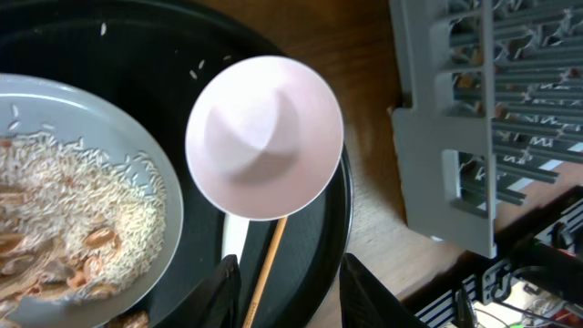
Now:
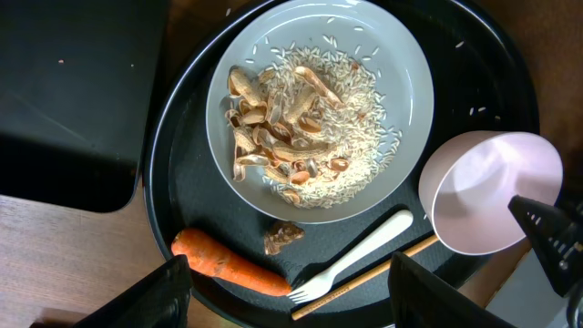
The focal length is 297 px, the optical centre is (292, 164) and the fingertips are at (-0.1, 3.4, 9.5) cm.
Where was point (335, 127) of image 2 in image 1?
[47, 215]
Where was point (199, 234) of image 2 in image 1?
out of view
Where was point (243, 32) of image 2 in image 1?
out of view
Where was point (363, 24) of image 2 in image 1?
out of view
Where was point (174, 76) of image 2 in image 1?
out of view
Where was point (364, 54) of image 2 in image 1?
[9, 122]
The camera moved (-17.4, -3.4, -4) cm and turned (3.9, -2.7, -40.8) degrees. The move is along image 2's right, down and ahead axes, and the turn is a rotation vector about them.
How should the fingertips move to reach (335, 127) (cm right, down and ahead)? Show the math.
Same point in image 1: (47, 215)
Lens distortion: small
Without the rotation = (47, 215) rotated by (-3.9, 2.7, 40.8) degrees = (88, 70)
Disparity in x = 88 - 335 = -247 px
Pixels from centre = 88 - 292 = -204 px
Depth = (focal length · move right - pixels from centre · move ahead) / disparity = (297 · (-17.4) - (-204) · (-4)) / (-247) = (-5167.8 - 816) / (-247) = -5983.8 / (-247) = 24.2 cm
Right of the camera = (x - centre x) · depth / focal length = (335 - 292) · 24.2 / 297 = 3.5 cm
Down from the camera = (y - centre y) · depth / focal length = (127 - 164) · 24.2 / 297 = -3.0 cm
Offset = (right, down, depth) - fingertips = (3.5, -3.0, 24.2) - (-0.1, 3.4, 9.5) = (3.6, -6.4, 14.7) cm
Between the fingers? no
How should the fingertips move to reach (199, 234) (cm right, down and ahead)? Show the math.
Same point in image 1: out of view, so can't triangulate
Depth ≈ 26.6 cm
Right of the camera = (x - centre x) · depth / focal length = (199 - 292) · 26.6 / 297 = -8.3 cm
Down from the camera = (y - centre y) · depth / focal length = (234 - 164) · 26.6 / 297 = 6.3 cm
Offset = (right, down, depth) - fingertips = (-8.3, 6.3, 26.6) - (-0.1, 3.4, 9.5) = (-8.2, 2.9, 17.1) cm
Between the fingers? no
